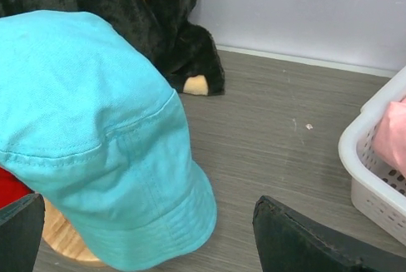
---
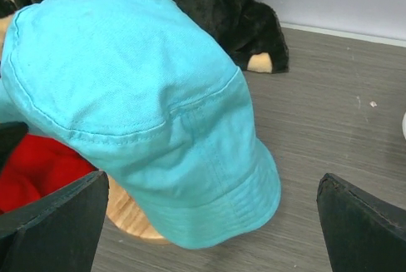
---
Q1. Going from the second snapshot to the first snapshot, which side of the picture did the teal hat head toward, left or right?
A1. left

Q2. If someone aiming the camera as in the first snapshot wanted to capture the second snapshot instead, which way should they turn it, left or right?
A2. left

